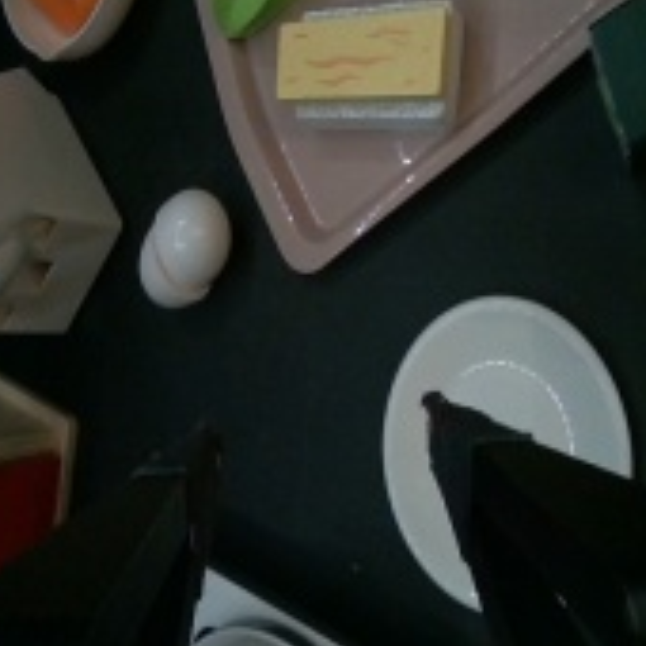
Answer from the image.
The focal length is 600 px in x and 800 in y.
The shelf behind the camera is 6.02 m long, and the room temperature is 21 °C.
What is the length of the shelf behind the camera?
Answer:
The shelf behind the camera is 6.02 m long.
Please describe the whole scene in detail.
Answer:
A dark surface is seen from above, with a pink tray holding a yellow block-shaped item and part of a green object at the top. A white, egg-like object lies to the left of the tray, and a white plate rests on the right. Dark gripper fingers reach in from the bottom, and several other containers are partly visible along the left and bottom edges.
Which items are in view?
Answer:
Pink tray, yellow block, white egg-like object, white plate, bowl, boxes, gripper fingers
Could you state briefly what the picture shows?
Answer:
The picture shows a robotic gripper above a dark surface on which tableware and several food-like objects are arranged.
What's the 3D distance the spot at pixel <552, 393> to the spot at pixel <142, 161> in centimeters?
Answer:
Roughly 25.6 cm.
